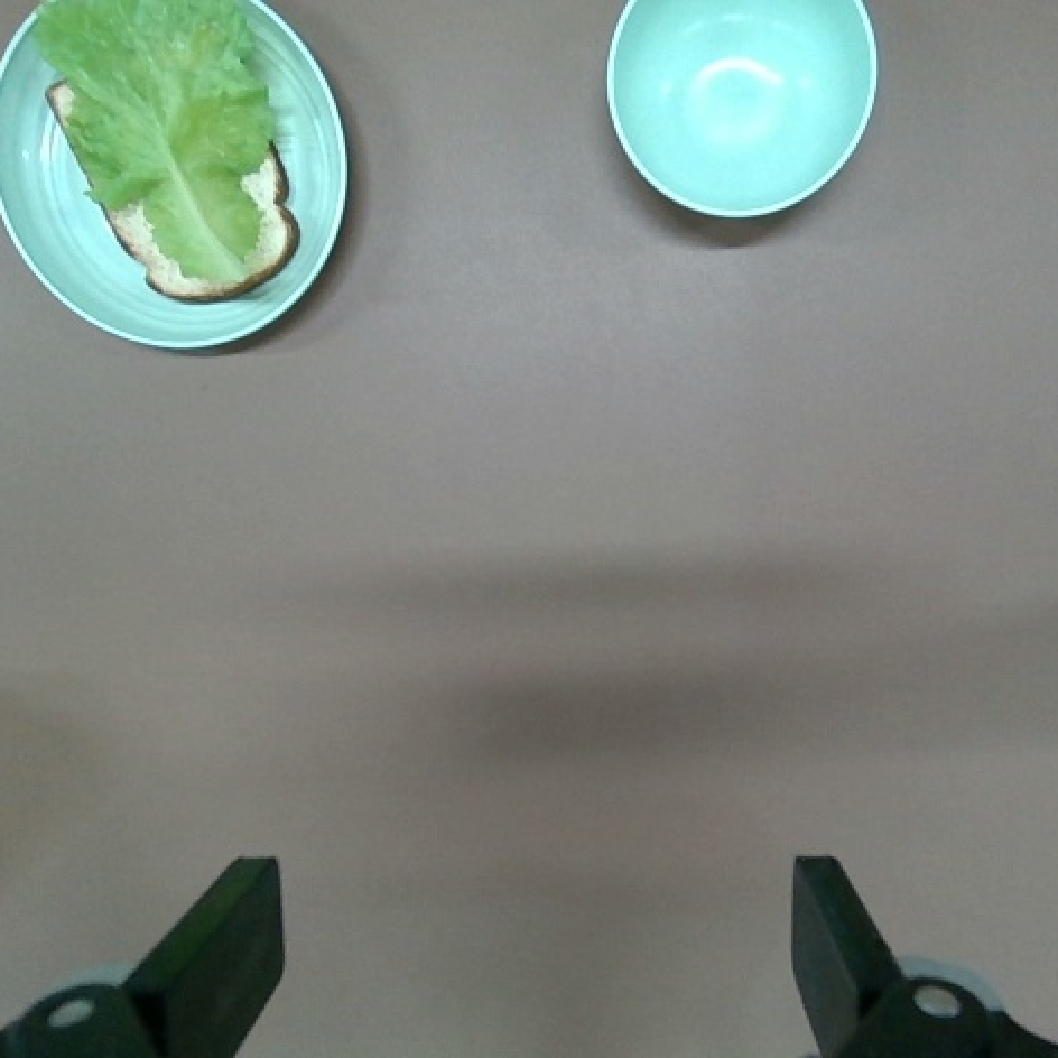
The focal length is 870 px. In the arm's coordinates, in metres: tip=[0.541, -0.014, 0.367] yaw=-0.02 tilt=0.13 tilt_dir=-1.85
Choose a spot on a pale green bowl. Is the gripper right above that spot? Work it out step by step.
Pale green bowl: pixel (738, 99)
Going straight down, the gripper lands at: (597, 522)
Offset right in the picture ≈ 0.082 m
Offset up in the picture ≈ 0.236 m
Picture right, in the arm's axes = (cos(yaw), sin(yaw)) = (cos(-0.02), sin(-0.02)) = (1.000, -0.020)
Picture up, in the arm's axes = (-sin(yaw), cos(yaw)) = (0.020, 1.000)
Move = offset right × picture right + offset up × picture up = 0.082 × (1.000, -0.020) + 0.236 × (0.020, 1.000) = (0.087, 0.234) m
New position = tip + move = (0.541, -0.014) + (0.087, 0.234) = (0.628, 0.220) m
Distance to move = √(0.087² + 0.234²) = 0.250 m
Lined up (within 0.02 m)? 0.250 ≥ 0.02, so no
